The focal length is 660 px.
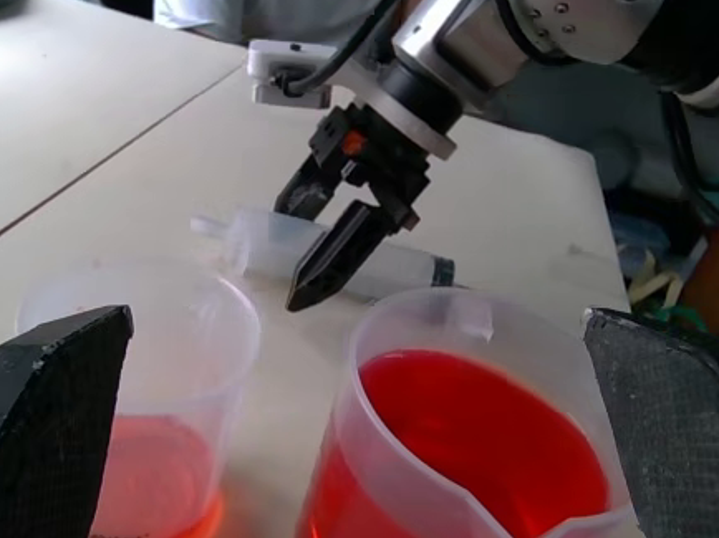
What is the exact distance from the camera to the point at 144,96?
55.7 centimetres

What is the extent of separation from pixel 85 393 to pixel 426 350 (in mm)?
168

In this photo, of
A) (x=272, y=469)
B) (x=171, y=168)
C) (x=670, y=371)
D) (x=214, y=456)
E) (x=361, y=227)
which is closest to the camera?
(x=670, y=371)

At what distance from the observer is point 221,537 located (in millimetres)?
243

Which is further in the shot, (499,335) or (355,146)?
(355,146)

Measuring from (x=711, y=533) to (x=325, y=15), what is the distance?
1.014 m

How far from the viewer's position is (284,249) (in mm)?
372

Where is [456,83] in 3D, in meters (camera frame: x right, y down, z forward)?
(0.048, -0.094, 0.337)

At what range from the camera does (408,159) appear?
0.344 metres

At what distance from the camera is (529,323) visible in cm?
23.0

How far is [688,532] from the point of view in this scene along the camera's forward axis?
7.7 cm

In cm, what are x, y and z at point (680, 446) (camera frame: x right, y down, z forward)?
(3.6, 2.0, 7.7)

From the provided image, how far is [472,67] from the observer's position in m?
0.335

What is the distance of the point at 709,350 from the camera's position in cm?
7.6

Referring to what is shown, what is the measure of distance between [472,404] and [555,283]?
0.803 ft

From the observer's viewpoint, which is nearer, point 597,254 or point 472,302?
point 472,302

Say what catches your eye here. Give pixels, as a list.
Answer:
- red liquid (477,454)

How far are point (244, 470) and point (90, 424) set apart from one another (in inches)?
7.96
